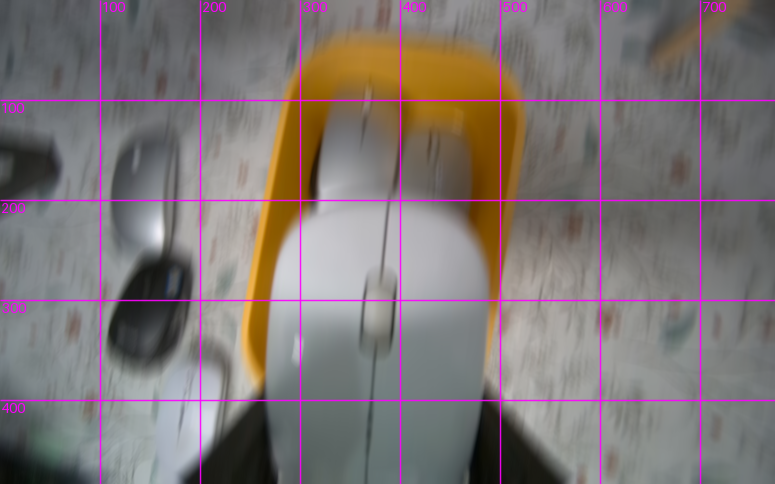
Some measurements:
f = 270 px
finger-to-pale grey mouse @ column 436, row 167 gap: 15.6 centimetres
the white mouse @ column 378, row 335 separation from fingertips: 4.0 centimetres
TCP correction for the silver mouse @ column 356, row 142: 1.6 centimetres to the left, 5.7 centimetres up
